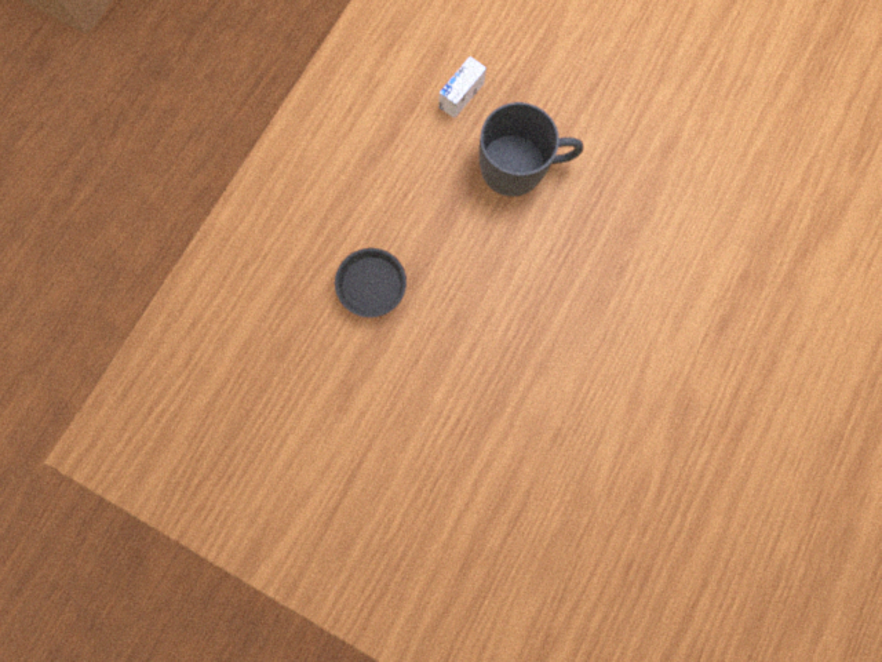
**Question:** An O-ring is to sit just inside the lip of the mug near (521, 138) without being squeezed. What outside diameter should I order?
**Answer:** roughly 79 millimetres

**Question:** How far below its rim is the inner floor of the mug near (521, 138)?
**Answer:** roughly 62 millimetres

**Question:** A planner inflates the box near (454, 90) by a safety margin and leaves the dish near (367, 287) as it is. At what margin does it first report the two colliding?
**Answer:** roughly 185 millimetres

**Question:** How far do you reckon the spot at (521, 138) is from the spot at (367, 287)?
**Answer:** roughly 250 millimetres

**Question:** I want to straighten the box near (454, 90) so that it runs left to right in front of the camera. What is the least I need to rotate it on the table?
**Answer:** roughly 52°

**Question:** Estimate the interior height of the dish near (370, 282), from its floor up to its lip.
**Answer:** roughly 12 millimetres

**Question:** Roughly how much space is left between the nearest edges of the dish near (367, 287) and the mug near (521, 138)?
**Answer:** roughly 135 millimetres

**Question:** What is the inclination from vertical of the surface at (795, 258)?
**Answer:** roughly 90°

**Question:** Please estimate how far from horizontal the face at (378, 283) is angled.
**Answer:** roughly 0°

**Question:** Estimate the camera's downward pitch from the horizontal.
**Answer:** roughly 78°

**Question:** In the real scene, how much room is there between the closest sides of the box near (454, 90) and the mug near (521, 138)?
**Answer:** roughly 49 millimetres

